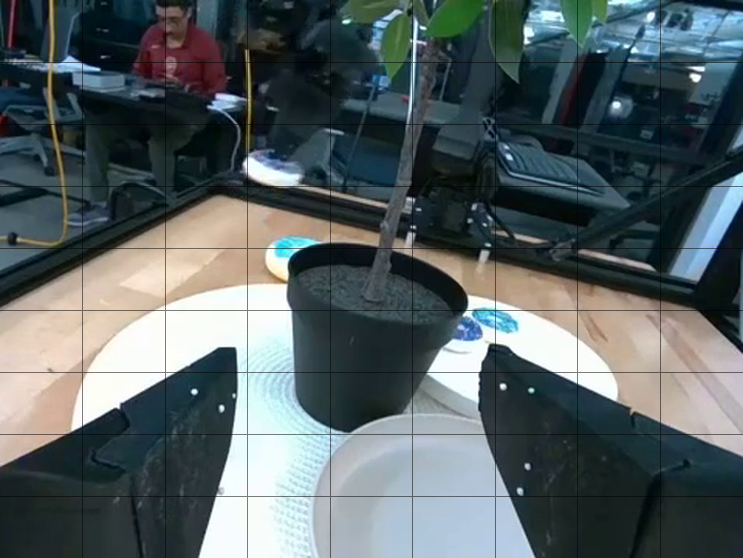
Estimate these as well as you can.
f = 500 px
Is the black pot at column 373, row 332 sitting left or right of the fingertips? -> right
